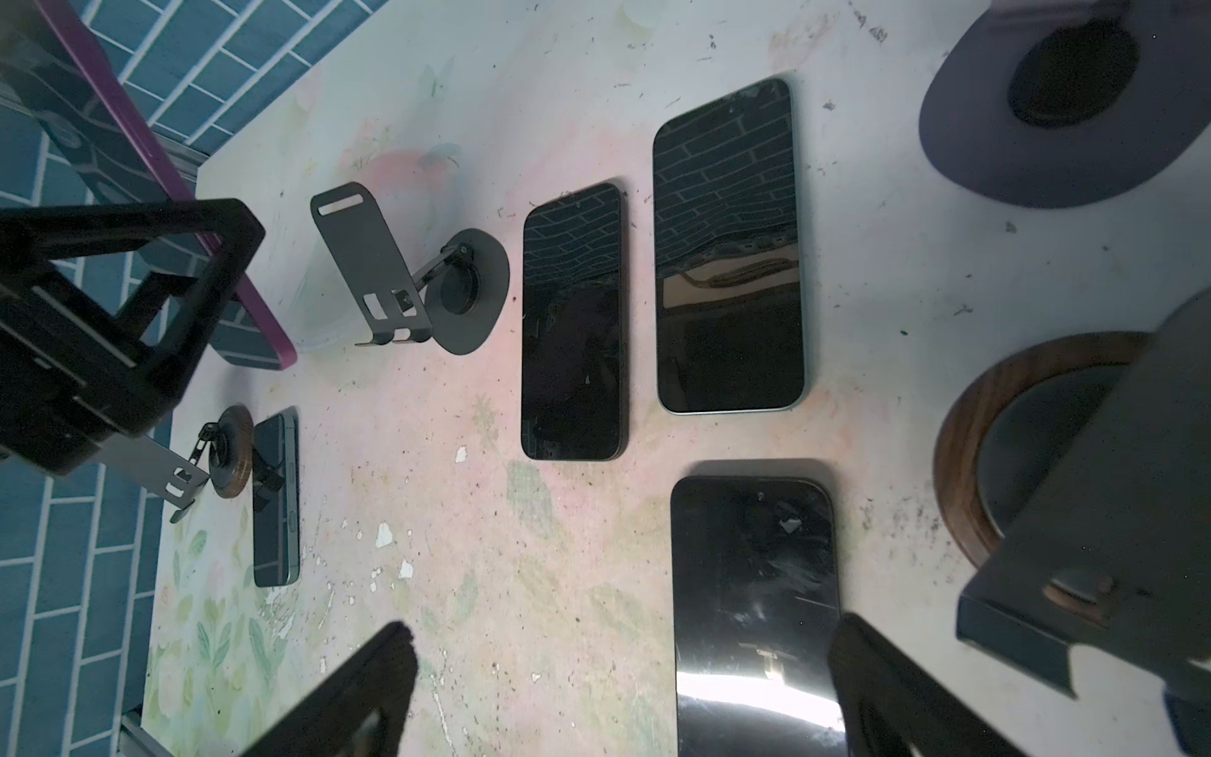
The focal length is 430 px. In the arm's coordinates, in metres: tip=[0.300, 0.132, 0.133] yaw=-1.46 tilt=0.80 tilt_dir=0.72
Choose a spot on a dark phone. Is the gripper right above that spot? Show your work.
Dark phone: at (574, 335)
Going straight down, the gripper lands at: (740, 555)
Gap right in the picture: about -0.089 m
Gap up in the picture: about 0.107 m
Picture right, in the arm's axes = (cos(yaw), sin(yaw)) = (cos(-1.46), sin(-1.46)) = (0.111, -0.994)
Picture up, in the arm's axes = (-sin(yaw), cos(yaw)) = (0.994, 0.111)
Move = gap right * picture right + gap up * picture up = -0.089 * (0.111, -0.994) + 0.107 * (0.994, 0.111) = (0.096, 0.100) m
Goal = tip + move = (0.300, 0.132) + (0.096, 0.100) = (0.396, 0.232) m
Distance to move = sqrt(0.096^2 + 0.100^2) = 0.139 m
Lined up (within 0.02 m)? 0.139 >= 0.02, so no
